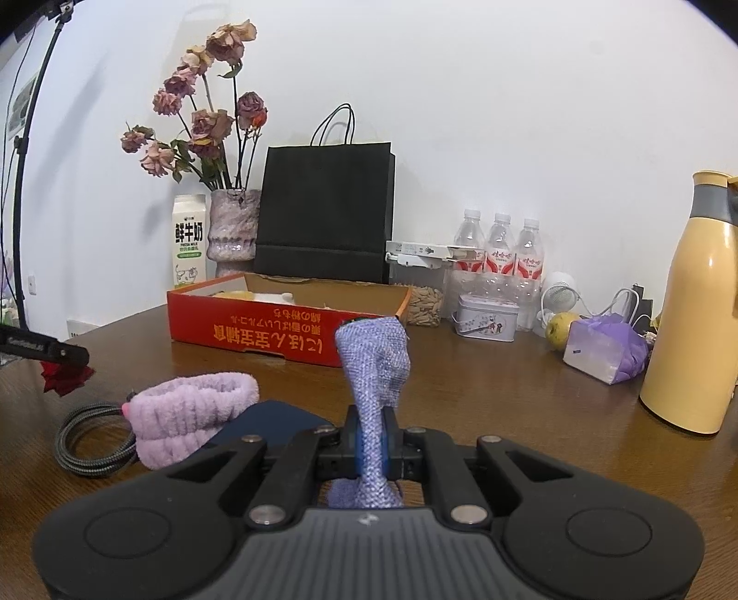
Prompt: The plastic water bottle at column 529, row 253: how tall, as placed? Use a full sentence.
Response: The plastic water bottle at column 529, row 253 stands 0.210 m high.

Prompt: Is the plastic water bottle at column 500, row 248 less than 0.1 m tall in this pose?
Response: no

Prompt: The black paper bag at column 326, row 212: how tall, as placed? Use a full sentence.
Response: As it sits, the black paper bag at column 326, row 212 is 0.302 m tall.

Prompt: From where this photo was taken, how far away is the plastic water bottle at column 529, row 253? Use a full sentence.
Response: The z-distance from the camera to the plastic water bottle at column 529, row 253 is 0.599 m.

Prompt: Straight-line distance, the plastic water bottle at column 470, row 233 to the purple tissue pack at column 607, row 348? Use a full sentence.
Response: The distance of the plastic water bottle at column 470, row 233 from the purple tissue pack at column 607, row 348 is about 0.343 m.

